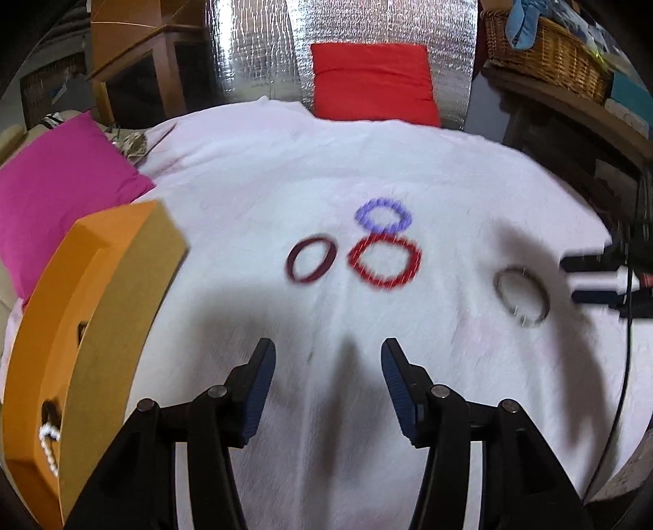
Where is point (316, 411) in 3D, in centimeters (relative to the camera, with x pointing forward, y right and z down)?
(13.7, -0.5, 8.0)

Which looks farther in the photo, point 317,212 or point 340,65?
point 340,65

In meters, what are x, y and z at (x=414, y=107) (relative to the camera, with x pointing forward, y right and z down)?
(0.597, 0.270, -0.526)

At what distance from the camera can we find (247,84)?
2.353 feet

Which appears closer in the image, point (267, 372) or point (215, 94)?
point (267, 372)

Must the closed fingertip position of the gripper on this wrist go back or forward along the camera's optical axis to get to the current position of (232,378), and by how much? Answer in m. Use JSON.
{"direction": "back", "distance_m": 0.043}

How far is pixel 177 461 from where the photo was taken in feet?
0.358

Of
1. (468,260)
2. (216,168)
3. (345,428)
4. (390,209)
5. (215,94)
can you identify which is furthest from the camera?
(215,94)

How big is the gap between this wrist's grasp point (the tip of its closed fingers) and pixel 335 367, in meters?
0.034

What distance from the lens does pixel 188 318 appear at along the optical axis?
183mm

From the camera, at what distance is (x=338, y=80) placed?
0.600 meters

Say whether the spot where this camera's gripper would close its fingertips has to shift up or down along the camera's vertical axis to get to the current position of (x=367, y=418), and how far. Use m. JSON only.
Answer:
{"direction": "down", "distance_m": 0.048}

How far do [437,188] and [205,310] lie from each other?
11.72 inches

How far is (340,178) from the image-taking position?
12.06 inches

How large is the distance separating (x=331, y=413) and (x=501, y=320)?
5.82 inches

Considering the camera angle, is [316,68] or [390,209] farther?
[316,68]

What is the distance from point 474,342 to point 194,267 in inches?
9.92

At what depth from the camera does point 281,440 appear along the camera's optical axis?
0.125 m

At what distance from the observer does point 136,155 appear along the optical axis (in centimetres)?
40.6

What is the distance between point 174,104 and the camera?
1.942 feet

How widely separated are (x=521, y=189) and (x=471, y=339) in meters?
0.337

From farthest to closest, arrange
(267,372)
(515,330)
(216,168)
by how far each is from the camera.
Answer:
(216,168) → (515,330) → (267,372)

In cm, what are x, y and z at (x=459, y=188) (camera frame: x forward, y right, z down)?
(28.9, 18.1, -12.4)

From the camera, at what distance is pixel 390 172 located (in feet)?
1.045

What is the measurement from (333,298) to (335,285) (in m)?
0.013

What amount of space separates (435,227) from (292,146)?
1.076 ft

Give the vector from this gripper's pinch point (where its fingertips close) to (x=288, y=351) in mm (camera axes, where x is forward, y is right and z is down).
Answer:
(34, -25, 14)
